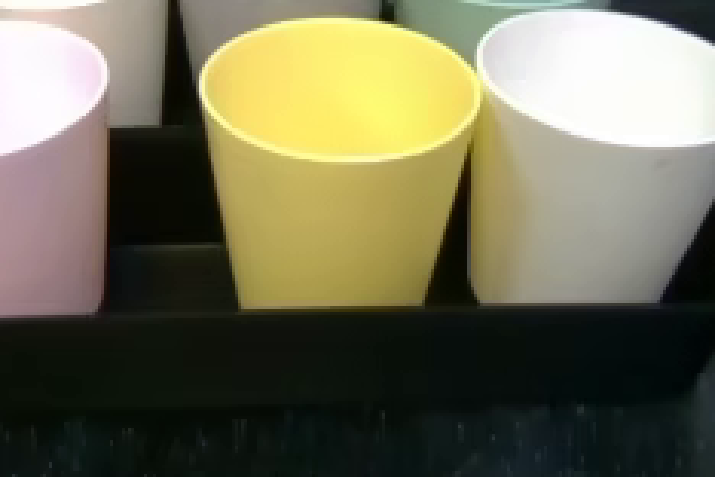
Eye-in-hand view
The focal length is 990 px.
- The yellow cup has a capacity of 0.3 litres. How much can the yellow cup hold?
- 0.3 litres
- Teleop here, how wide is the yellow cup near (343, 163) so I can set the jaws? Use centimetres. Tell me briefly.
- About 6.6 cm, judging by the image.
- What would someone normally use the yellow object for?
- It is a cup, normally used for holding drinks.
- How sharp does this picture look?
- Somewhat soft and blurry
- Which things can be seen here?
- Pastel-coloured cups, a black tray, a dark speckled surface
